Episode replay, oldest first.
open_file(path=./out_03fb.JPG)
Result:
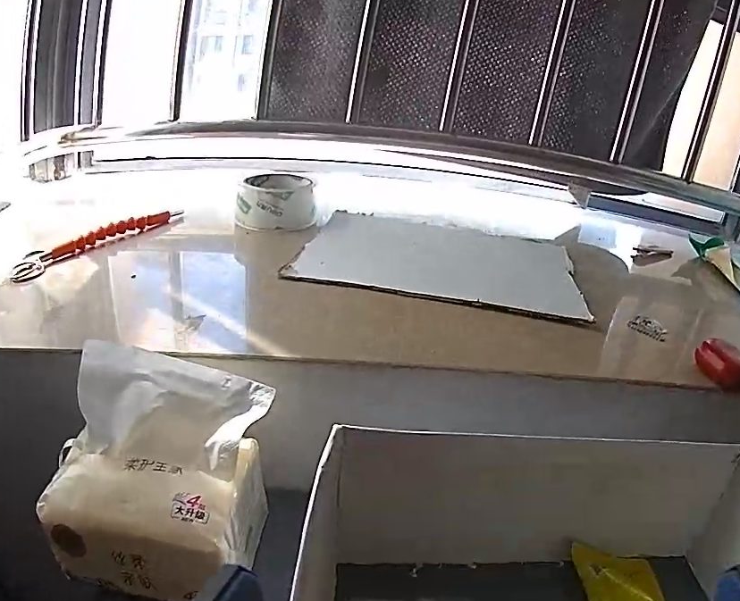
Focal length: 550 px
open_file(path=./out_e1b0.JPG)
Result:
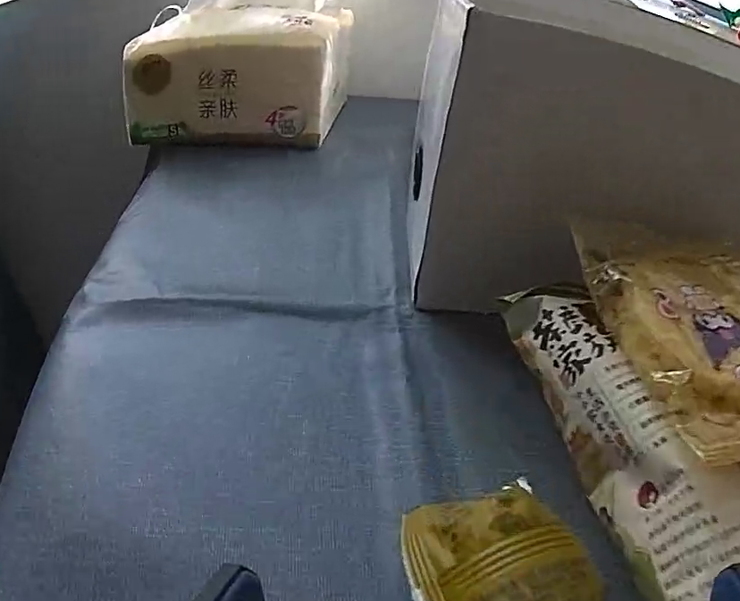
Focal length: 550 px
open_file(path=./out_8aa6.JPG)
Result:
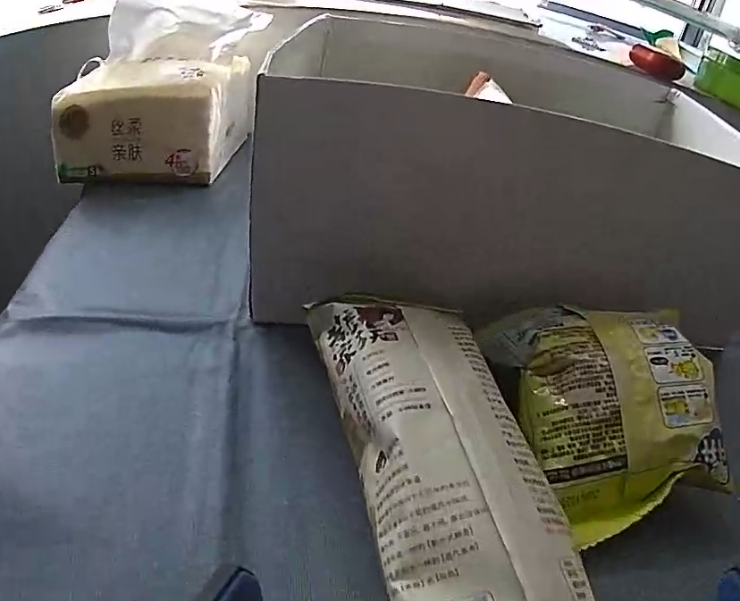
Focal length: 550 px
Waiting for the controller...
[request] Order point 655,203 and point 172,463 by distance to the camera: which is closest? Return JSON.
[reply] {"value": "point 172,463"}
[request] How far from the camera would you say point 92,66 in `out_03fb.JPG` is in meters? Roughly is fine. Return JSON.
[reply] {"value_m": 0.69}
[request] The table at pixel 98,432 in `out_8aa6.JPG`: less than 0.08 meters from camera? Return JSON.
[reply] {"value": false}
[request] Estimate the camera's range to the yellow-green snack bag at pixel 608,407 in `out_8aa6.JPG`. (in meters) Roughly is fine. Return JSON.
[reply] {"value_m": 0.18}
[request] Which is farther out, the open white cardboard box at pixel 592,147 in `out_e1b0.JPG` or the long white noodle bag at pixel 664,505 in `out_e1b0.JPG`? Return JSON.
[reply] {"value": "open white cardboard box"}
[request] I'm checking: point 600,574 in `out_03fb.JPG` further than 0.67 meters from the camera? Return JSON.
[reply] {"value": false}
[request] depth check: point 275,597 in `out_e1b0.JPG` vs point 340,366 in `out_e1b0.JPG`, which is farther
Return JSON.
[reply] {"value": "point 340,366 in `out_e1b0.JPG`"}
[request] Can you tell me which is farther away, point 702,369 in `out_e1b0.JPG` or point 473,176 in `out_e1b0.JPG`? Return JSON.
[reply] {"value": "point 473,176 in `out_e1b0.JPG`"}
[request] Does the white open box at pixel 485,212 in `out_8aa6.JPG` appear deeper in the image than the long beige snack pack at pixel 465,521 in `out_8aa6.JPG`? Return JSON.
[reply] {"value": true}
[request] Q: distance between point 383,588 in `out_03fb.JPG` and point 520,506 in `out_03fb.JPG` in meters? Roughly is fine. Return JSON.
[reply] {"value_m": 0.11}
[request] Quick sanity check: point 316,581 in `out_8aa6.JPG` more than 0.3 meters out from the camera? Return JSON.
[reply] {"value": false}
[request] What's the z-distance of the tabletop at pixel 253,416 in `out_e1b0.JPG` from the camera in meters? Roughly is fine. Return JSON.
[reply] {"value_m": 0.18}
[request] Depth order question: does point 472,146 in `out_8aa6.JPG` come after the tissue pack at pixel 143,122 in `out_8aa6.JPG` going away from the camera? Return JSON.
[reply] {"value": false}
